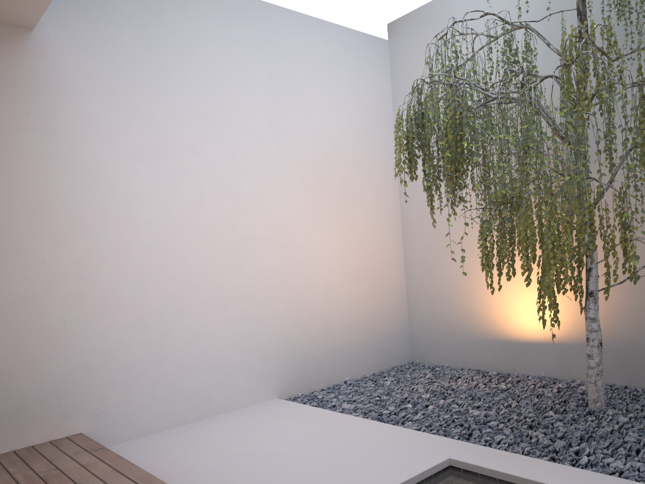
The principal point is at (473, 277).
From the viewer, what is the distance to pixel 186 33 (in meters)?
3.81

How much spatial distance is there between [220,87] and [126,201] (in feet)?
3.65

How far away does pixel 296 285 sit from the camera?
4.45m

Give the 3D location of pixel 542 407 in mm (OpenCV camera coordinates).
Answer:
(496, 873, 3571)

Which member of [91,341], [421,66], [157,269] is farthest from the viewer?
[421,66]

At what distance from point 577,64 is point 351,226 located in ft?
9.52

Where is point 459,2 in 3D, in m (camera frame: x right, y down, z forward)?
(-0.15, -2.40, 4.62)

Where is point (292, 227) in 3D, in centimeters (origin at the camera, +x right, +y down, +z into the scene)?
(-150, -42, 442)

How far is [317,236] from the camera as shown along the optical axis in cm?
460

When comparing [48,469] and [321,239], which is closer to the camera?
[48,469]

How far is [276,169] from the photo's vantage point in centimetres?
433

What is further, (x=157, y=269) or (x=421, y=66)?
(x=421, y=66)

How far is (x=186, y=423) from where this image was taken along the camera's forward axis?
12.4 feet

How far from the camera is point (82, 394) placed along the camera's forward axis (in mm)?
3314

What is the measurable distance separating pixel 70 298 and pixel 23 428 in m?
0.79

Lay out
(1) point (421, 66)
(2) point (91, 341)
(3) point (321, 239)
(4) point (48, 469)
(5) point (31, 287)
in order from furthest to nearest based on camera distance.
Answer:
1. (1) point (421, 66)
2. (3) point (321, 239)
3. (2) point (91, 341)
4. (5) point (31, 287)
5. (4) point (48, 469)

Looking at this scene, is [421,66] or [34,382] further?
[421,66]

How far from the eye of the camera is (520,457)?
2690mm

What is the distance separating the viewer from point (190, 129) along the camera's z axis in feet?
12.5

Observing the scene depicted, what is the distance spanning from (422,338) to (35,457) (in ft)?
10.0

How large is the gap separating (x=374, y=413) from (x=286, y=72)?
9.49ft

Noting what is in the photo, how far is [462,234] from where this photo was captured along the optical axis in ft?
15.8

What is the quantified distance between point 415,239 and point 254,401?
205cm
